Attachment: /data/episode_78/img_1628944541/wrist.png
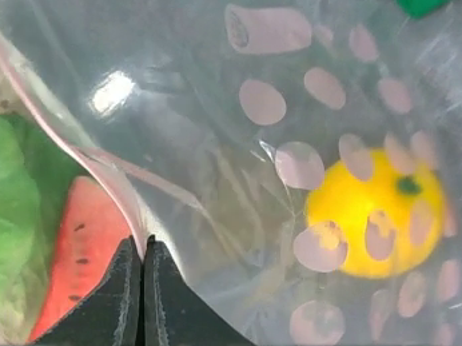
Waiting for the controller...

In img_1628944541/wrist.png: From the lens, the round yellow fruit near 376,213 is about 32.4 cm away.
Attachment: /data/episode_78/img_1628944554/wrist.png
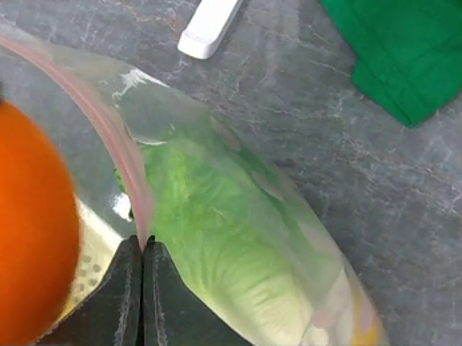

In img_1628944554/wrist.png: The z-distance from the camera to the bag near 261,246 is 29.6 cm.
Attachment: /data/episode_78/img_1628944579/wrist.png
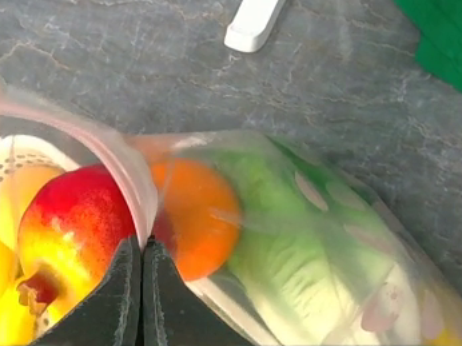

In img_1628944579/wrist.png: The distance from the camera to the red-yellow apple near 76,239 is 21.4 cm.
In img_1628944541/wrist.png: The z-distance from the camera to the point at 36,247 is 25.2 cm.
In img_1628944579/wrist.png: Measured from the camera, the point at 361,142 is 43.5 cm away.
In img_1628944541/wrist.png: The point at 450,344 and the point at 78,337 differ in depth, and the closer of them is the point at 78,337.
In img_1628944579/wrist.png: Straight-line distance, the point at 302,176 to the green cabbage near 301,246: 4.1 cm.
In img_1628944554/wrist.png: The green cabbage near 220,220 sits 29.3 cm from the camera.
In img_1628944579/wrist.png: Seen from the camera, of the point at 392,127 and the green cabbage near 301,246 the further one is the point at 392,127.
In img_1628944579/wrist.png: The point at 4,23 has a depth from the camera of 55.4 cm.
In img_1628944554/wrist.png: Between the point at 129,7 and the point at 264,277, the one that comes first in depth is the point at 264,277.
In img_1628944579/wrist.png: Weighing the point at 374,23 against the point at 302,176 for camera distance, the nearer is the point at 302,176.
